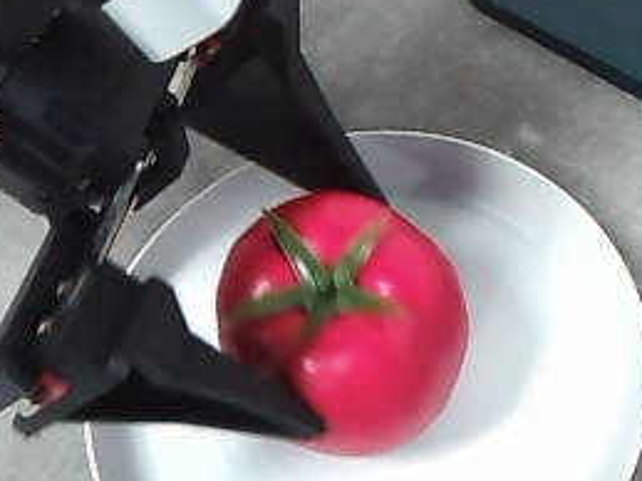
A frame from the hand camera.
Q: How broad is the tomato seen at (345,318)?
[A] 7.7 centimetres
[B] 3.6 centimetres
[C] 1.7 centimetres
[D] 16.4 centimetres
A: A
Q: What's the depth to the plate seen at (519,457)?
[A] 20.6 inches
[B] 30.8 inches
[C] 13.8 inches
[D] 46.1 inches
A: C
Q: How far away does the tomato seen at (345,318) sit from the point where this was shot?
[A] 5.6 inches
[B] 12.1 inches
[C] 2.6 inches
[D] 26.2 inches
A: B
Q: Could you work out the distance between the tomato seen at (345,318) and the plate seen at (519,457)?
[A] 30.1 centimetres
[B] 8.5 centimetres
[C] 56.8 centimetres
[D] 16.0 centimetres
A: B
